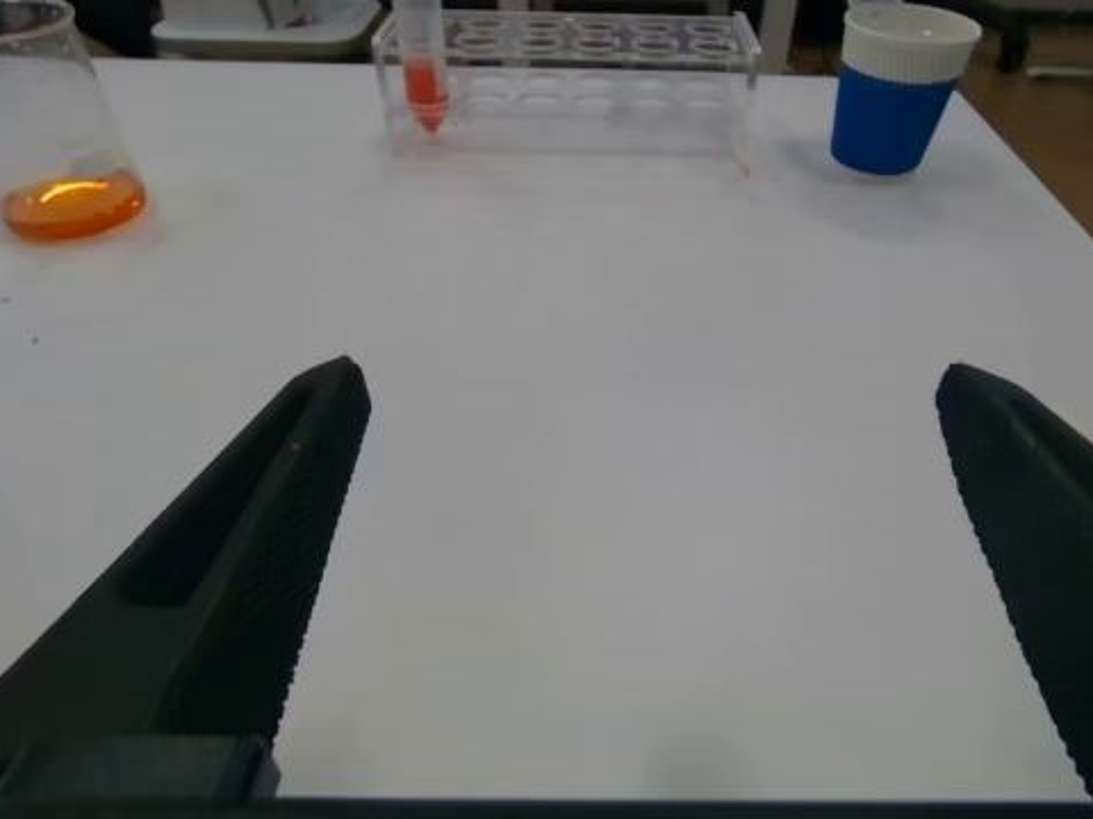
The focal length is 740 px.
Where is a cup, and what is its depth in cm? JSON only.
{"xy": [909, 42], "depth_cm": 41.2}
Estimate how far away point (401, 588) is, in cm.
25.9
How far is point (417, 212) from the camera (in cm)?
44.5
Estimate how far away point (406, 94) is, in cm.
48.1
